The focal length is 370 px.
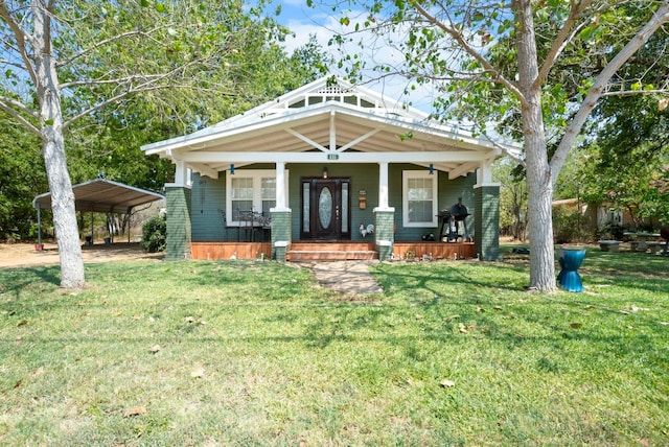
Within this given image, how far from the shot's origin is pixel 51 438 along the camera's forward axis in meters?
2.08

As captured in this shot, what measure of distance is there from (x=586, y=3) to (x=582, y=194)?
17783mm

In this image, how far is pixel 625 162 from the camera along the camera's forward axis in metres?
11.8

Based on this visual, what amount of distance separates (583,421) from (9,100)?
24.9ft

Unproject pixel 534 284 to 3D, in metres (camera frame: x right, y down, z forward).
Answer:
(3.02, 0.92, 5.55)

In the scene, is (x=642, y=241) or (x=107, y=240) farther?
(x=107, y=240)

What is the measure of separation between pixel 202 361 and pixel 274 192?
9.45 m

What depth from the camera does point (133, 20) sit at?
6.12m

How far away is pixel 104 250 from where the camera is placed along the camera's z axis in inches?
573

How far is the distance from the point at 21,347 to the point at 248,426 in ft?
8.51

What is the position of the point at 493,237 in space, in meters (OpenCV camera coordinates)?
(4.08, 0.36, 9.41)

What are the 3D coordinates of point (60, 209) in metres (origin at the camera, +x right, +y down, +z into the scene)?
(-4.25, -0.22, 5.70)

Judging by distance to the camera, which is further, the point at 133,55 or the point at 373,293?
the point at 133,55

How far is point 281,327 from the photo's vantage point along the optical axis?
3.83m

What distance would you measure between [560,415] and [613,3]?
5.27 meters

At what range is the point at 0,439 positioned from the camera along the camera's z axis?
2.08 m

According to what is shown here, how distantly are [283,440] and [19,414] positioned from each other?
1.71 metres

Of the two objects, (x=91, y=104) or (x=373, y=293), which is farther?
(x=91, y=104)

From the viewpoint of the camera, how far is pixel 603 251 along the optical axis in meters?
13.4

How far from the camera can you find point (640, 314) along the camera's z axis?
4254 millimetres

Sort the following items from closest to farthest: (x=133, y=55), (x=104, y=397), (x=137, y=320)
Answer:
(x=104, y=397), (x=137, y=320), (x=133, y=55)

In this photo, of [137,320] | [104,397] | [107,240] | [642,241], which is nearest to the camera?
[104,397]

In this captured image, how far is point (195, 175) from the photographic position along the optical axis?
1229cm
